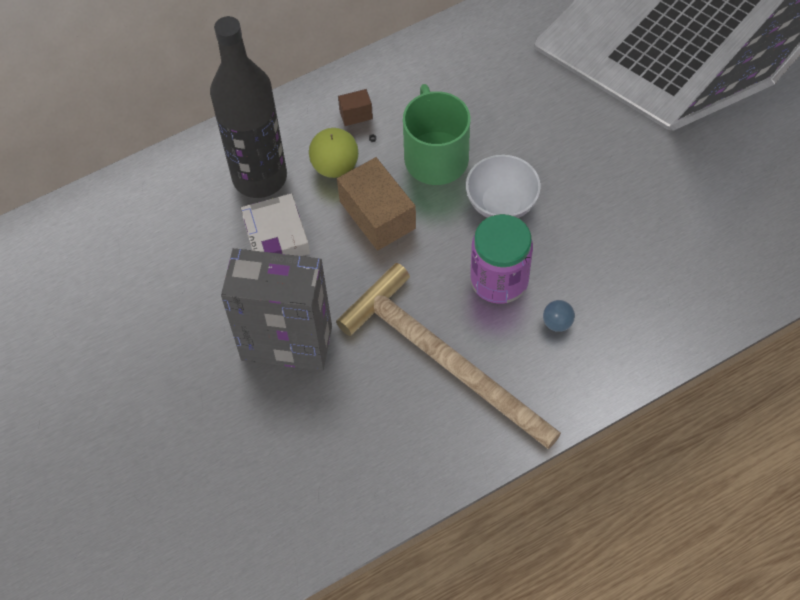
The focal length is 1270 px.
measured distance the block at [355, 107] to the mug at [436, 127]: 0.11 m.
the box at [377, 203] depth from viewpoint: 1.63 m.
sensor-to-mug at [436, 127] distance: 1.74 m.
point [377, 236] → the box at [377, 203] length: 0.04 m.
line length point [452, 250] to point [354, 437]: 0.29 m.
depth to the block at [355, 107]: 1.73 m.
